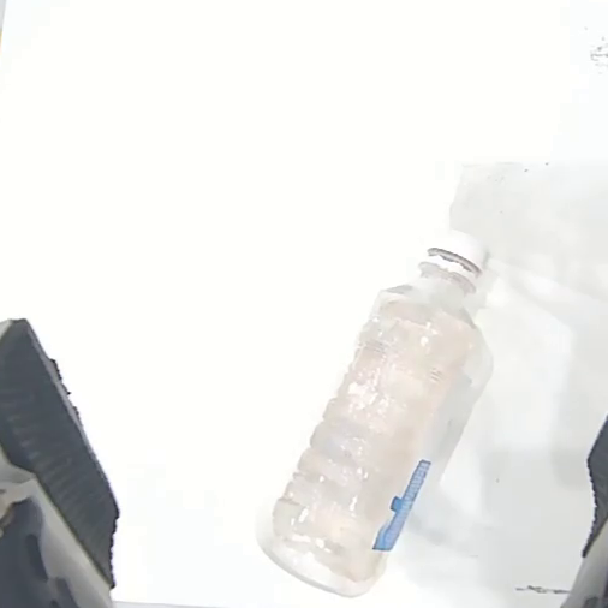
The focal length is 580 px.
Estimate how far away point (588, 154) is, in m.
0.320
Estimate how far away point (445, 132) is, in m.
0.337
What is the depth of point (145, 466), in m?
0.343
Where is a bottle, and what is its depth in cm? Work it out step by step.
Pixel: (387, 433)
Edge pixels: (311, 583), (479, 242)
Span in pixels = sqrt((479 - 311)^2 + (583 - 242)^2) = 380 px
Actual span ≈ 18.1 cm
Depth = focal length * actual span / span in pixels = 580 * 18.1 / 380 = 27.6 cm
